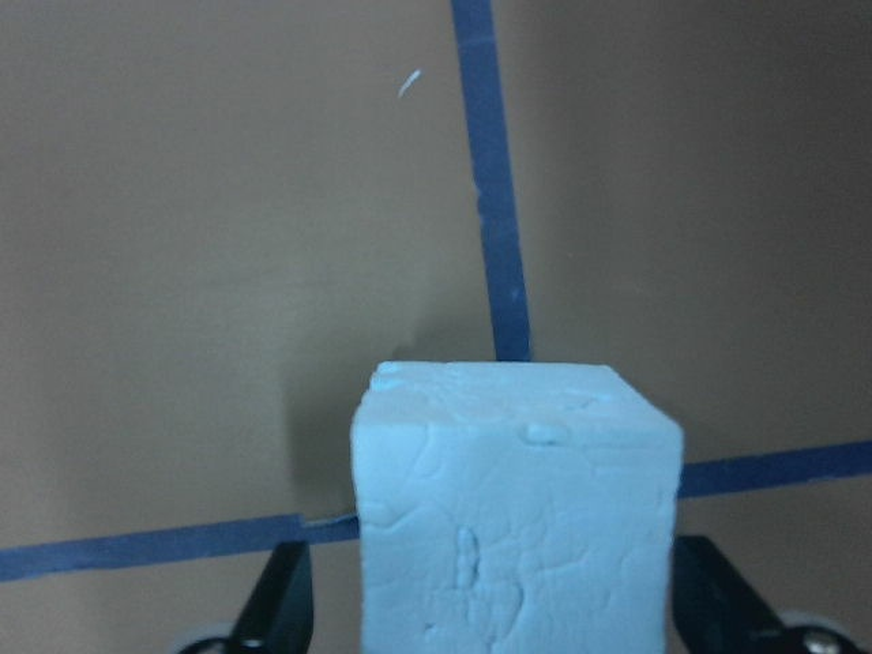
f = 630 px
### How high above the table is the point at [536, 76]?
0 inches

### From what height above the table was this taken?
7 inches

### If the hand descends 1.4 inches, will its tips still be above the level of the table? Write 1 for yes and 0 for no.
0

